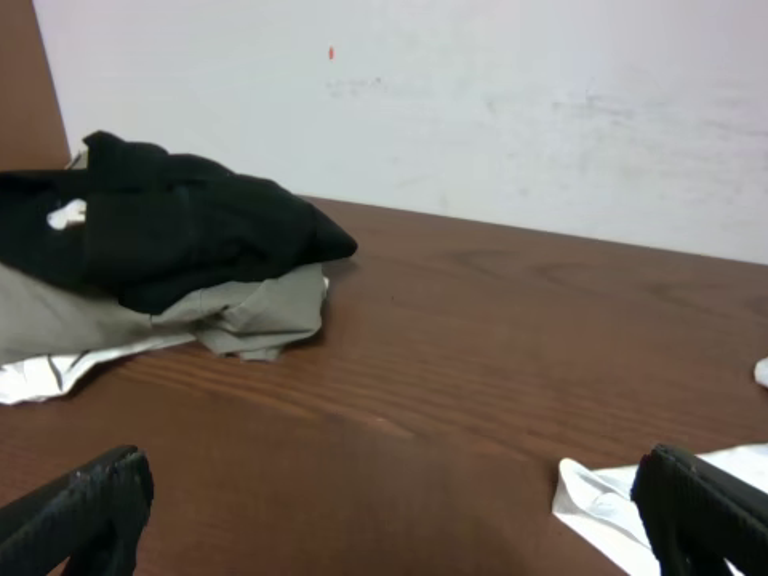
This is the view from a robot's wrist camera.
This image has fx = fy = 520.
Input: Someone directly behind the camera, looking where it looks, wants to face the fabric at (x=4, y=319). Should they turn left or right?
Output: Left.
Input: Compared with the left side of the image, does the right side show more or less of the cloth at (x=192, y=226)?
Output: Less.
